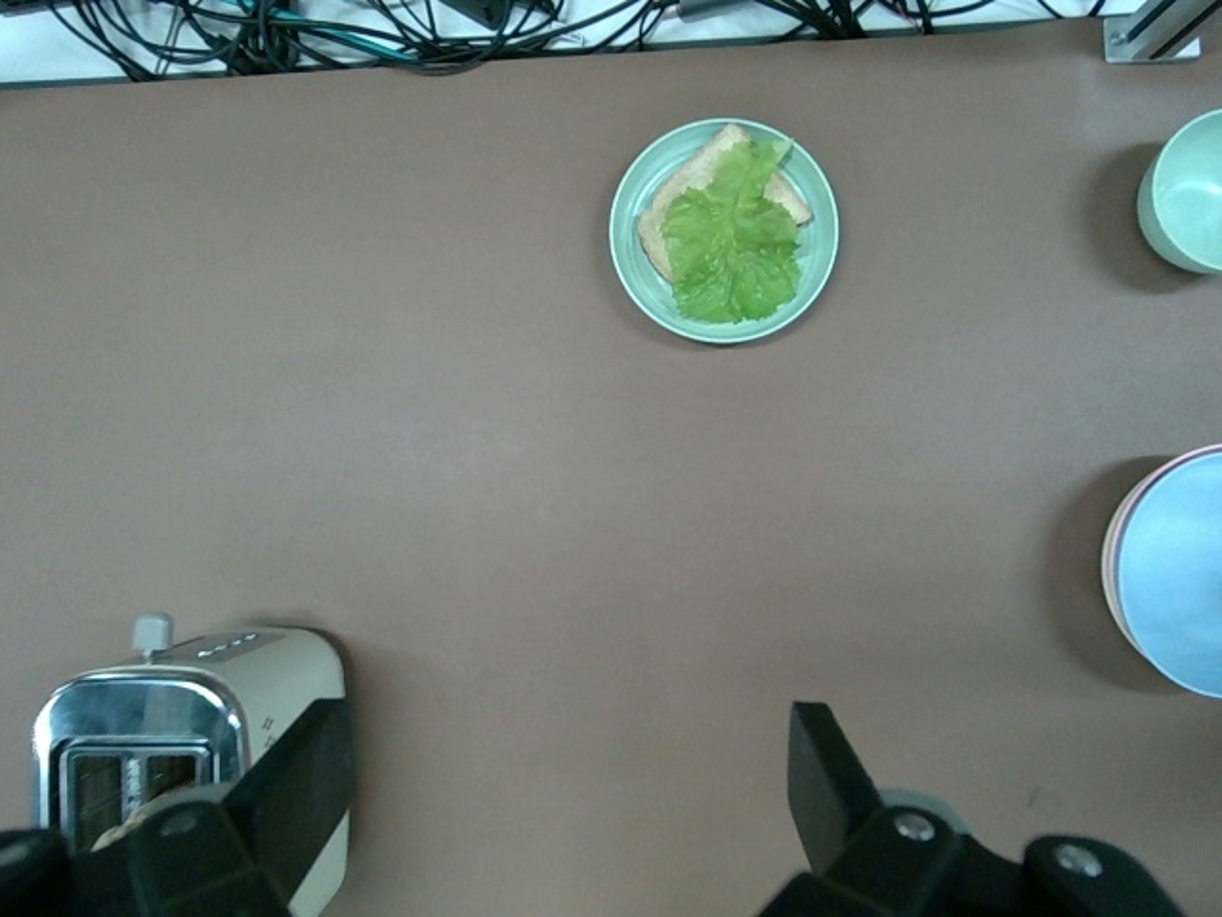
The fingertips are 49.4cm off the table.
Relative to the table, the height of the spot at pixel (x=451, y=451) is 0.0cm.
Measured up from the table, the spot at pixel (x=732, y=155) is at 3.4cm.
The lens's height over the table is 66.0cm.
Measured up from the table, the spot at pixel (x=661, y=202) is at 2.4cm.
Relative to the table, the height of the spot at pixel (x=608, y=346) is 0.0cm.
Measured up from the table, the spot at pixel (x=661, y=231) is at 3.4cm.
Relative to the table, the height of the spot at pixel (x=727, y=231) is 3.2cm.
